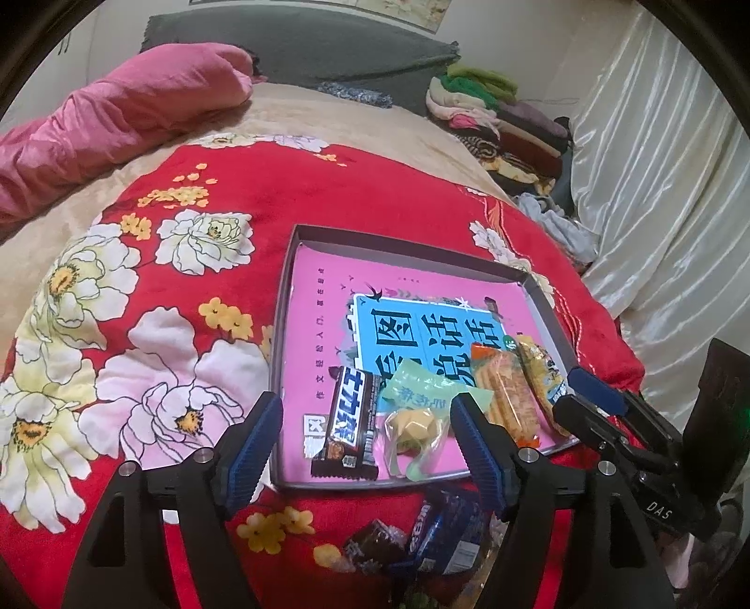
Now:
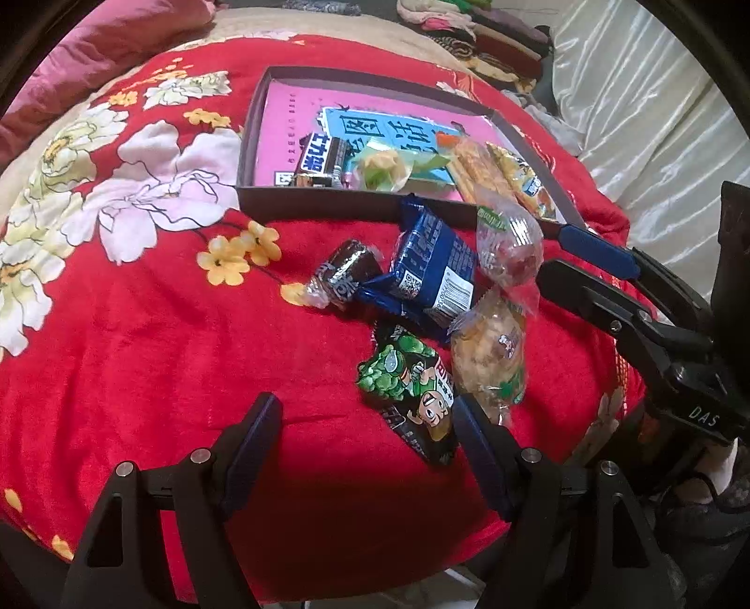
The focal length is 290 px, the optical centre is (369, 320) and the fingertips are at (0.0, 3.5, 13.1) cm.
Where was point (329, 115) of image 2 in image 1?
[360, 310]
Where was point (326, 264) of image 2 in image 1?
[355, 546]
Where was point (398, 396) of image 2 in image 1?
out of view
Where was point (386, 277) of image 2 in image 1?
[406, 564]
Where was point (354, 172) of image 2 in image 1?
[385, 424]
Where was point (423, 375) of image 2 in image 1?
out of view
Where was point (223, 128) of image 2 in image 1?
[245, 342]
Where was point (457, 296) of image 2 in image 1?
[464, 560]
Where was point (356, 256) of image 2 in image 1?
[382, 542]
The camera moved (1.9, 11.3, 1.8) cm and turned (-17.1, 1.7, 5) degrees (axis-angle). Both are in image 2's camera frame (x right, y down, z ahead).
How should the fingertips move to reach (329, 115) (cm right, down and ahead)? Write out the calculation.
In image 1: (360, 310)
Lens distortion: too large to triangulate
Estimated depth ~ 22.4 cm
Right of the camera ~ -3.8 cm
Down from the camera ~ -19.6 cm
From the fingertips = (right, down, depth) - fingertips = (-3.8, -19.6, 22.4) - (0.0, 3.5, 13.1) = (-3.8, -23.1, 9.3) cm
Between the fingers? no
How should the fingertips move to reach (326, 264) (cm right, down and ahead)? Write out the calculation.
In image 1: (355, 546)
Lens distortion: too large to triangulate
Estimated depth ~ 14.1 cm
Right of the camera = (x - centre x) * depth / focal length = (326 - 369) * 14.1 / 290 = -2.1 cm
Down from the camera = (y - centre y) * depth / focal length = (264 - 320) * 14.1 / 290 = -2.7 cm
From the fingertips = (right, down, depth) - fingertips = (-2.1, -2.7, 14.1) - (0.0, 3.5, 13.1) = (-2.1, -6.2, 1.0) cm
Between the fingers? no
